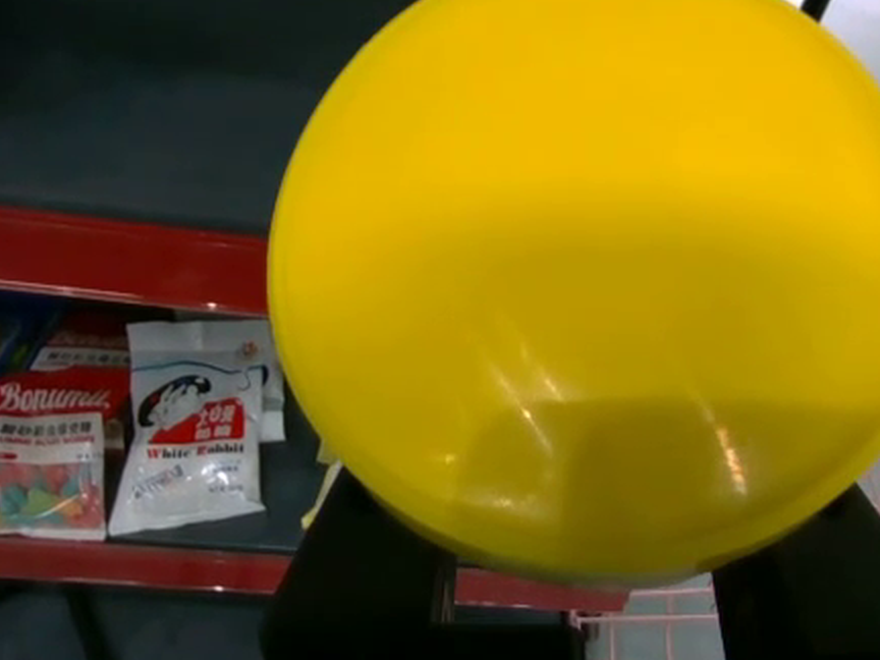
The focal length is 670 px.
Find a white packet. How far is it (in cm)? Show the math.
Location: (190, 479)
Opposite edges: (185, 522), (204, 354)
Apparent size = √((204 - 185)² + (522 - 354)²) = 169 px
Actual size ≈ 17.3 cm
Depth = focal length · actual size / apparent size = 670 · 17.3 / 169 = 68.6 cm
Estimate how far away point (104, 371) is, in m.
0.691
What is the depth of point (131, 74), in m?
0.395
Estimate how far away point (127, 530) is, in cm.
63.2
